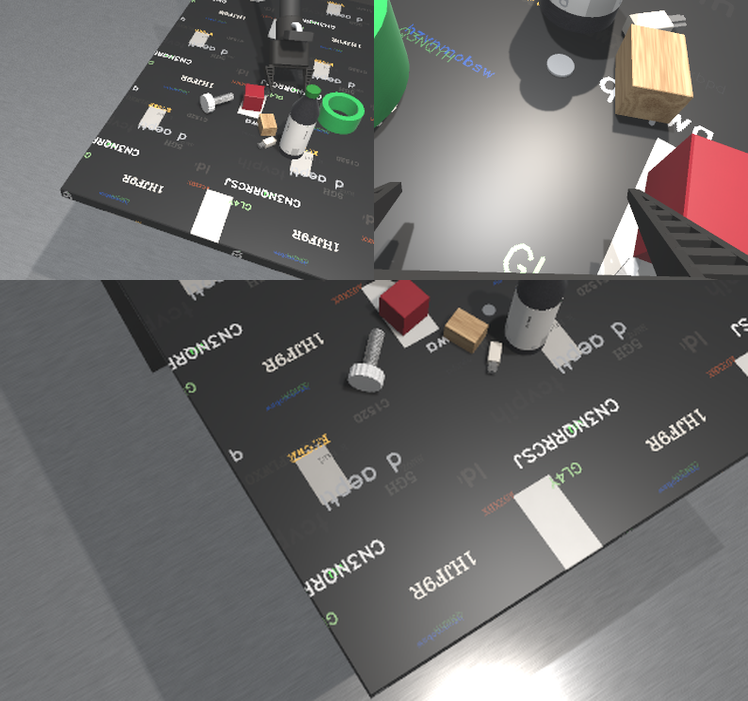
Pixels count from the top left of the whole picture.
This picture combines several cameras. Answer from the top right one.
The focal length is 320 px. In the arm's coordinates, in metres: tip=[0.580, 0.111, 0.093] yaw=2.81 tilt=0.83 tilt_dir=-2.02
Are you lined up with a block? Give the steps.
Block: at (652, 74)
Spot straight below the gripper: (510, 214)
Error right in the picture ~ 0.073 m
Error up in the picture ~ 0.077 m
Picture right, in the arm's axes = (cos(yaw), sin(yaw)) = (cos(2.81), sin(2.81)) = (-0.946, 0.326)
Picture up, in the arm's axes = (-sin(yaw), cos(yaw)) = (-0.326, -0.946)
Move = error right * picture right + error up * picture up = 0.073 * (-0.946, 0.326) + 0.077 * (-0.326, -0.946) = (-0.094, -0.049) m
Goal = tip + move = (0.580, 0.111) + (-0.094, -0.049) = (0.486, 0.062) m
Length of the move = sqrt((-0.094)**2 + (-0.049)**2) = 0.106 m
Lined up (within 0.02 m)? 0.106 >= 0.02, so no
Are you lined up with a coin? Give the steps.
Coin: at (561, 65)
Spot straight below the gripper: (510, 214)
Error right in the picture ~ 0.026 m
Error up in the picture ~ 0.101 m
Picture right, in the arm's axes = (cos(yaw), sin(yaw)) = (cos(2.81), sin(2.81)) = (-0.946, 0.326)
Picture up, in the arm's axes = (-sin(yaw), cos(yaw)) = (-0.326, -0.946)
Move = error right * picture right + error up * picture up = 0.026 * (-0.946, 0.326) + 0.101 * (-0.326, -0.946) = (-0.058, -0.087) m
Goal = tip + move = (0.580, 0.111) + (-0.058, -0.087) = (0.522, 0.024) m
Length of the move = sqrt((-0.058)**2 + (-0.087)**2) = 0.105 m
Lined up (within 0.02 m)? 0.105 >= 0.02, so no
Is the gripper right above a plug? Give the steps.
Plug: at (657, 21)
Spot straight below the gripper: (510, 214)
Error right in the picture ~ 0.093 m
Error up in the picture ~ 0.140 m
Picture right, in the arm's axes = (cos(yaw), sin(yaw)) = (cos(2.81), sin(2.81)) = (-0.946, 0.326)
Picture up, in the arm's axes = (-sin(yaw), cos(yaw)) = (-0.326, -0.946)
Move = error right * picture right + error up * picture up = 0.093 * (-0.946, 0.326) + 0.140 * (-0.326, -0.946) = (-0.134, -0.102) m
Goal = tip + move = (0.580, 0.111) + (-0.134, -0.102) = (0.446, 0.009) m
Length of the move = sqrt((-0.134)**2 + (-0.102)**2) = 0.168 m
Lined up (within 0.02 m)? 0.168 >= 0.02, so no
